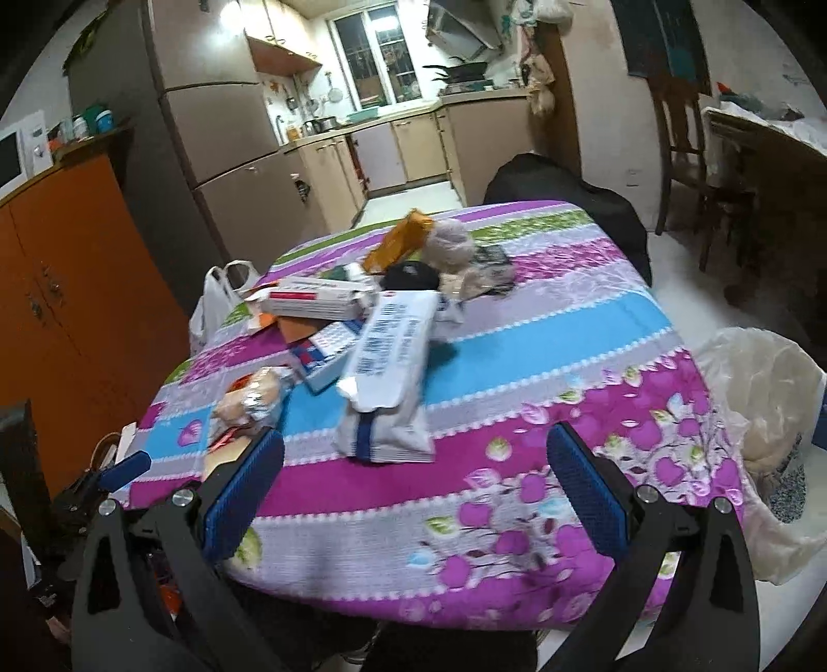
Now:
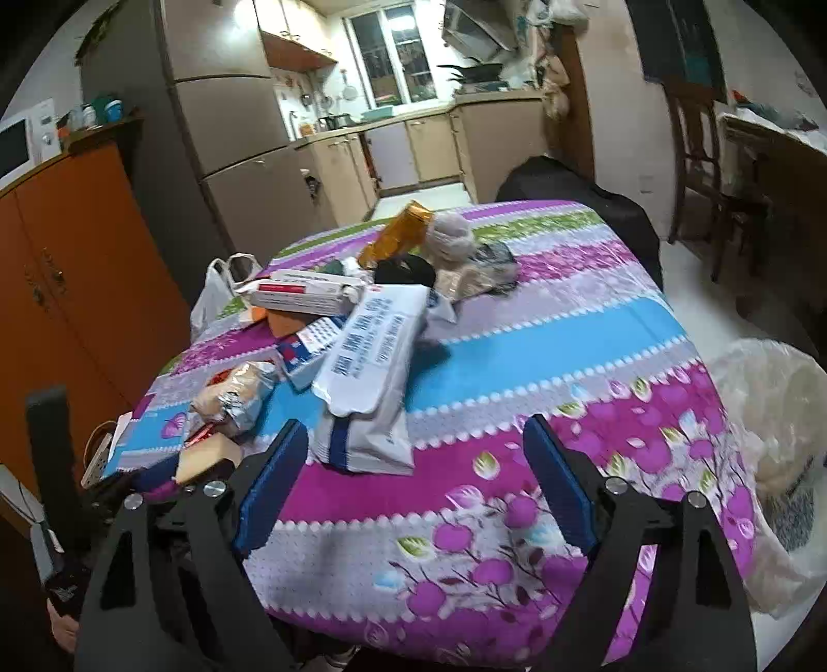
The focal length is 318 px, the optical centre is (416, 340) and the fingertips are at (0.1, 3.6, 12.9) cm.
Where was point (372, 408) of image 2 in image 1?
[395, 403]
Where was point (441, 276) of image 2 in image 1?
[444, 279]
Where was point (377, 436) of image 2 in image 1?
[400, 429]
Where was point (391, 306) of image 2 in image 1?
[405, 310]
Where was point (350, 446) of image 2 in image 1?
[375, 439]
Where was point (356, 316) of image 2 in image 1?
[373, 320]
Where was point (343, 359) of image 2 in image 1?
[365, 360]
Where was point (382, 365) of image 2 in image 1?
[402, 364]
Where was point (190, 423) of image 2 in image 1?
[213, 428]
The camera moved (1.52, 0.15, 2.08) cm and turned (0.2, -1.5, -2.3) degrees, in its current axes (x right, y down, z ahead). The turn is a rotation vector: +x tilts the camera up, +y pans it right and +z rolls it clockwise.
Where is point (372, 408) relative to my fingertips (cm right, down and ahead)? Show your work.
Same point in image 1: (395, 403)
Lens distortion: small
Without the rotation = (395, 403) rotated by (-0.2, 1.5, 2.3) degrees = (401, 403)
Shift in x = 401 - 372 = 29 px
Pixels from centre = 401 - 416 = -15 px
Depth = (focal length * move right - pixels from centre * move ahead) / shift = (318 * 1.52 - (-15) * 2.08) / 29 = (483.36 - (-31.2)) / 29 = 514.56 / 29 = 17.7 cm
Right of the camera = (x - centre x) * depth / focal length = (372 - 416) * 17.7 / 318 = -2.4 cm
Down from the camera = (y - centre y) * depth / focal length = (408 - 340) * 17.7 / 318 = 3.8 cm
From the fingertips = (right, down, depth) - fingertips = (-2.4, 3.8, 17.7) - (0.1, 3.6, 12.9) = (-2.5, 0.2, 4.8) cm
Between the fingers? no
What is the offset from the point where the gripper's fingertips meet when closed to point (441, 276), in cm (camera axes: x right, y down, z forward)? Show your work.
Same point in image 1: (444, 279)
Lens distortion: small
Without the rotation = (444, 279) rotated by (-0.2, 1.5, 2.3) degrees = (455, 281)
Shift in x = 455 - 441 = 14 px
Pixels from centre = 455 - 416 = 39 px
Depth = (focal length * move right - pixels from centre * move ahead) / shift = (318 * 1.52 - 39 * 2.08) / 14 = (483.36 - 81.12) / 14 = 402.24 / 14 = 28.7 cm
Right of the camera = (x - centre x) * depth / focal length = (441 - 416) * 28.7 / 318 = 2.3 cm
Down from the camera = (y - centre y) * depth / focal length = (276 - 340) * 28.7 / 318 = -5.8 cm
From the fingertips = (right, down, depth) - fingertips = (2.3, -5.8, 28.7) - (0.1, 3.6, 12.9) = (2.2, -9.4, 15.8) cm
Between the fingers? no
